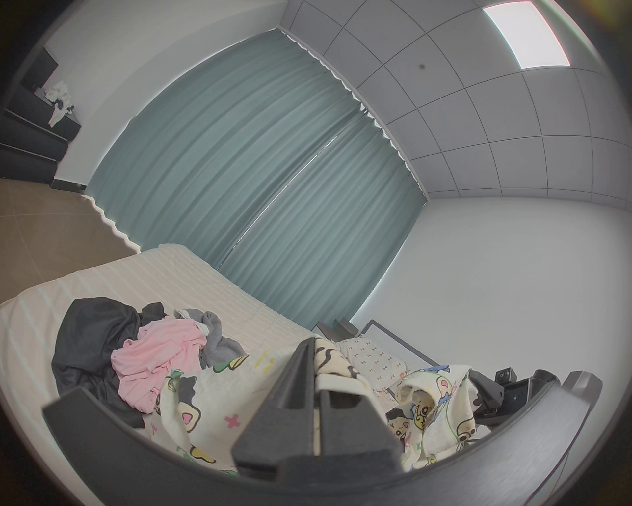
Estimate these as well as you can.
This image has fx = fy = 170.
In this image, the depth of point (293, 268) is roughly 1711 mm.
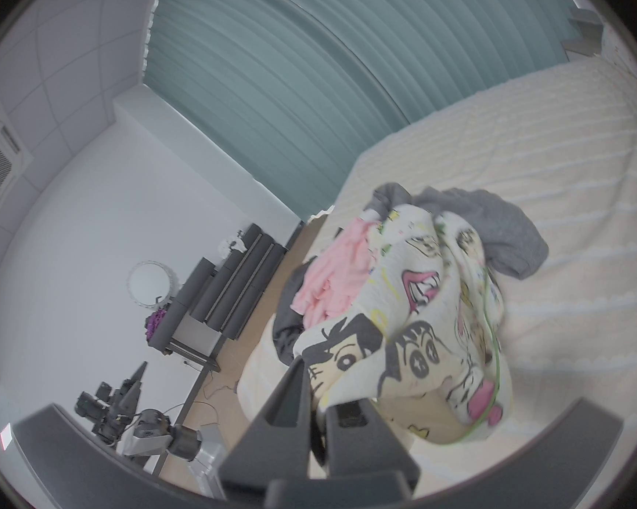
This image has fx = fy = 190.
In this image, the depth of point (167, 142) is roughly 1495 mm.
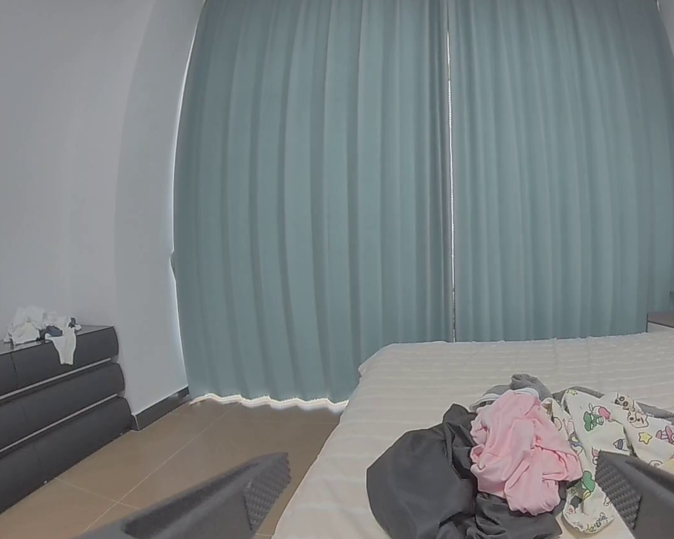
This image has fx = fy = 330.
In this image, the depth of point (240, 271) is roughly 1955 mm.
